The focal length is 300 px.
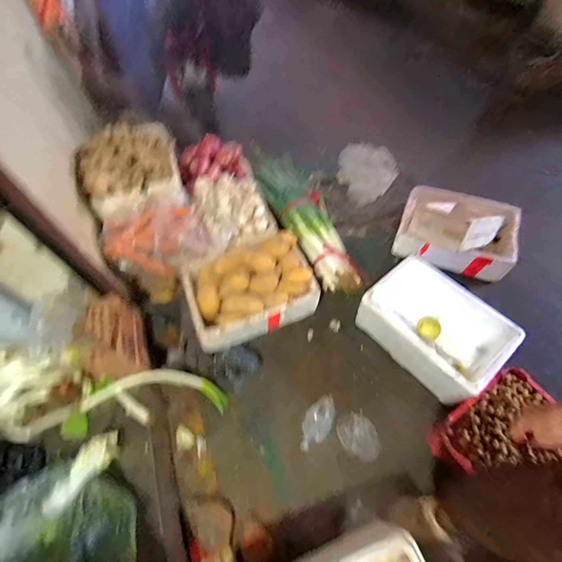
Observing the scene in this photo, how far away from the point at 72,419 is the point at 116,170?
0.84 meters

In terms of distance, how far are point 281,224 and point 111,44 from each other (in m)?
1.53

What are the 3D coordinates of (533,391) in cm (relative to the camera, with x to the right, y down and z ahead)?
(78.1, 34.3, 92.9)

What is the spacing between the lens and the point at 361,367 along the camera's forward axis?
1.19 m

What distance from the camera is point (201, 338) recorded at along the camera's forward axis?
101.7 centimetres

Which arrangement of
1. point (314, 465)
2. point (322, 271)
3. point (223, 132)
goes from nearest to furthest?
1. point (314, 465)
2. point (322, 271)
3. point (223, 132)

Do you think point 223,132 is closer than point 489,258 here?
No

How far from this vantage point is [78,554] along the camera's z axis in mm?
694

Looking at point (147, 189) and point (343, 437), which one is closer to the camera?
point (343, 437)

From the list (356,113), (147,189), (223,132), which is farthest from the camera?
(223,132)

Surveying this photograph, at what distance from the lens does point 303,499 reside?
0.94 m

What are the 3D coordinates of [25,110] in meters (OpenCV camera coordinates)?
(-0.892, -0.597, 1.050)

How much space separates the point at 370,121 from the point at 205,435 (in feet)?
6.31

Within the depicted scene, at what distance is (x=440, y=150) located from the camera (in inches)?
66.69

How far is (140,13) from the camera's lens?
1.60 m

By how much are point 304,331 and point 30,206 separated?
0.94 metres

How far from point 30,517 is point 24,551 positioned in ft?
0.21

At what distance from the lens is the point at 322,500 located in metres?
0.90

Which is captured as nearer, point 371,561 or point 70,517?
point 371,561

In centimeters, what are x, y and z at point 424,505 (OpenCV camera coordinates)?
(40.9, 64.0, 85.6)

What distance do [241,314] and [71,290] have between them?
58.1 centimetres

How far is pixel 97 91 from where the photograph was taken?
74.82 inches

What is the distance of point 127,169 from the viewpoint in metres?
1.09
